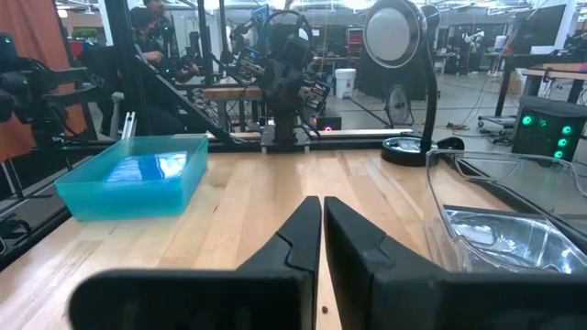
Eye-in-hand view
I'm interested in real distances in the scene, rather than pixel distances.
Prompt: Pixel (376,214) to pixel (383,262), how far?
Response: About 16.7 inches.

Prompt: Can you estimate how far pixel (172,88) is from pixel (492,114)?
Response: About 198.5 inches.

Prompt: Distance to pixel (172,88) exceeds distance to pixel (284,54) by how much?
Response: About 4.7 inches.

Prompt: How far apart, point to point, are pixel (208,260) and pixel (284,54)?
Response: About 16.4 inches.

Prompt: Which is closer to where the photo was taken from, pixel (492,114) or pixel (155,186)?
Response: Pixel (155,186).

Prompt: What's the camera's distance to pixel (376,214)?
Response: About 18.3 inches.

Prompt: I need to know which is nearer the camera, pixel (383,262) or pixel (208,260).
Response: Pixel (383,262).

